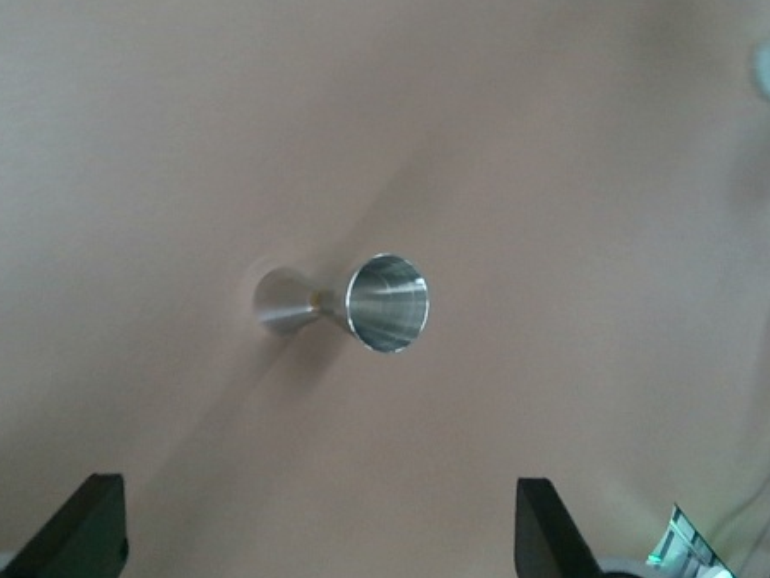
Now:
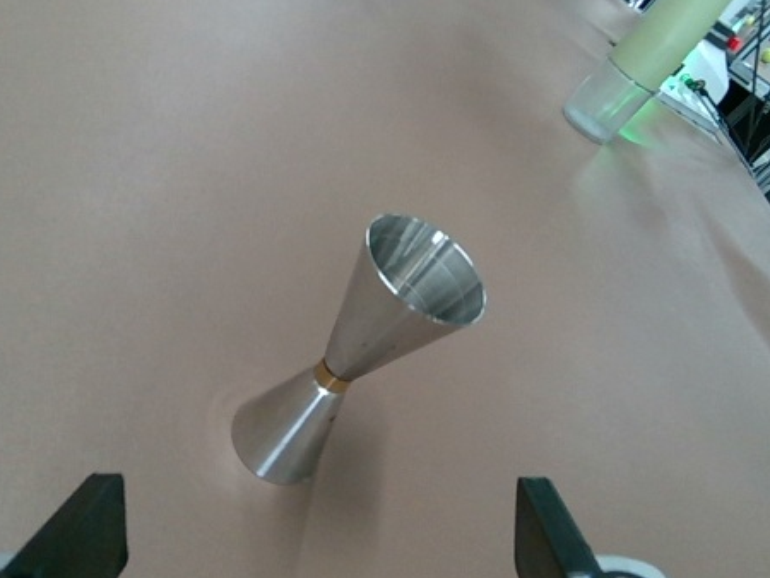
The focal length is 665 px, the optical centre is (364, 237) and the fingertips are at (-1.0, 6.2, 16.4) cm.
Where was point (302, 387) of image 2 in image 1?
[302, 295]
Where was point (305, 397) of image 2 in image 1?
[301, 303]
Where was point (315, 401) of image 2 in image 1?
[305, 309]
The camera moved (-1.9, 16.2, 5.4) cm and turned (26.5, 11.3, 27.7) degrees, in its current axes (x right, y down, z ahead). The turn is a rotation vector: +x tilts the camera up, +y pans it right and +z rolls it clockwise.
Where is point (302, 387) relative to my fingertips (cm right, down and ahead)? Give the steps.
In image 1: (302, 295)
Lens distortion: small
With the camera's turn undone = (302, 295) rotated by (-26.5, -11.3, -27.7) degrees = (272, 706)
Shift in y = 706 - 387 = 319 px
Pixels from centre = 706 - 237 = 469 px
Depth = (focal length * move down - pixels from centre * move ahead) / shift = (665 * 16.2 - 469 * 5.4) / 319 = (10773 - 2532.6) / 319 = 8240.4 / 319 = 25.8 cm
Right of the camera = (x - centre x) * depth / focal length = (302 - 364) * 25.8 / 665 = -2.4 cm
Down from the camera = (y - centre y) * depth / focal length = (387 - 237) * 25.8 / 665 = 5.8 cm
Offset = (right, down, depth) - fingertips = (-2.4, 5.8, 25.8) - (-1.0, 6.2, 16.4) = (-1.4, -0.4, 9.4) cm
Would the fingertips close on that exact spot? no
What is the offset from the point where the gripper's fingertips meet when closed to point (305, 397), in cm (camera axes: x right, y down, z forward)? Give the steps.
In image 1: (301, 303)
Lens distortion: small
With the camera's turn undone = (301, 303) rotated by (-26.5, -11.3, -27.7) degrees = (276, 717)
Shift in y = 717 - 397 = 320 px
Pixels from centre = 717 - 237 = 480 px
Depth = (focal length * move down - pixels from centre * move ahead) / shift = (665 * 16.2 - 480 * 5.4) / 320 = (10773 - 2592) / 320 = 8181 / 320 = 25.6 cm
Right of the camera = (x - centre x) * depth / focal length = (305 - 364) * 25.6 / 665 = -2.3 cm
Down from the camera = (y - centre y) * depth / focal length = (397 - 237) * 25.6 / 665 = 6.2 cm
Offset = (right, down, depth) - fingertips = (-2.3, 6.2, 25.6) - (-1.0, 6.2, 16.4) = (-1.3, 0.0, 9.2) cm
Would the fingertips close on that exact spot? no
